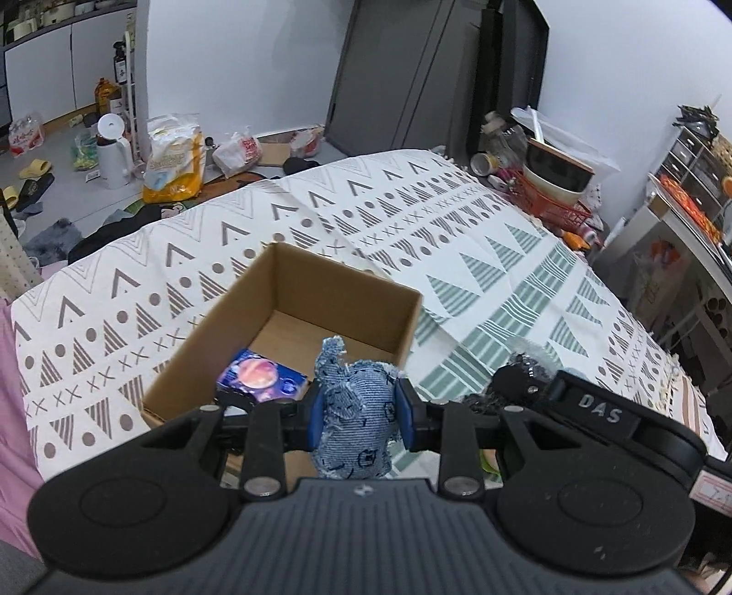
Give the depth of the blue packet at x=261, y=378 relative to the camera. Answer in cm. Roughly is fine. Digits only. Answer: 29
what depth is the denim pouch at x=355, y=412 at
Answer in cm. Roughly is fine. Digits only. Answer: 13
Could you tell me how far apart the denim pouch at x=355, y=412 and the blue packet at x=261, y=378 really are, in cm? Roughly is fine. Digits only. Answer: 19
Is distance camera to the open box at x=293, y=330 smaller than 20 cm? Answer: No
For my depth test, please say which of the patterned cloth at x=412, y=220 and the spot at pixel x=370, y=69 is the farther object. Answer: spot at pixel x=370, y=69
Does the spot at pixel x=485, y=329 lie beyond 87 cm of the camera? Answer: No
